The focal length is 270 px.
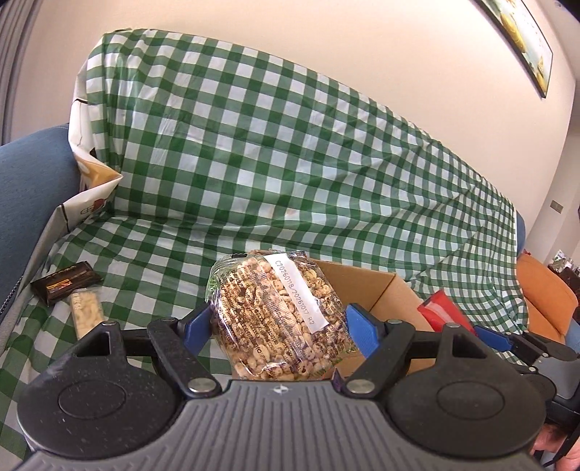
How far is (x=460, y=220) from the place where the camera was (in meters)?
0.81

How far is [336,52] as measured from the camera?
0.63 meters

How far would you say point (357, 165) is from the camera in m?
0.62

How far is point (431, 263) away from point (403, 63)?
66.4 centimetres

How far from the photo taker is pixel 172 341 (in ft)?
0.26

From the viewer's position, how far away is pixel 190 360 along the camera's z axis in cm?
7.0

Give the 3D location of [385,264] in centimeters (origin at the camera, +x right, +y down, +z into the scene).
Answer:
(29.3, 6.5, 72.5)

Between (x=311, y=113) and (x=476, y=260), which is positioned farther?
(x=476, y=260)

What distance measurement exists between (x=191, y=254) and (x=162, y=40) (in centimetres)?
47.6

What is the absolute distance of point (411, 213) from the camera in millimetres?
714

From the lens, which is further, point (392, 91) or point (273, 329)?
point (392, 91)

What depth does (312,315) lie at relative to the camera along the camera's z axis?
0.14 meters

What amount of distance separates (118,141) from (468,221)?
43.29 inches

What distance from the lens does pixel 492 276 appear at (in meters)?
0.92

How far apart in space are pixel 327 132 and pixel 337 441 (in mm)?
624

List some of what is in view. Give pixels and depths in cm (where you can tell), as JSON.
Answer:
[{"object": "red packet", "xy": [442, 312], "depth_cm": 25.1}, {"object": "green checked cloth", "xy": [272, 163], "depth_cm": 56.4}, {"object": "blue armrest", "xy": [29, 170]}, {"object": "printed paper bag", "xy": [91, 181], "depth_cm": 38.9}, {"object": "dark chocolate bar", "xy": [65, 283], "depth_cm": 28.8}, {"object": "pale snack bar", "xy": [85, 312], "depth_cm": 26.7}]

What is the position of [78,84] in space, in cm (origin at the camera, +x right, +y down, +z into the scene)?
(-39.7, -30.6, 34.0)
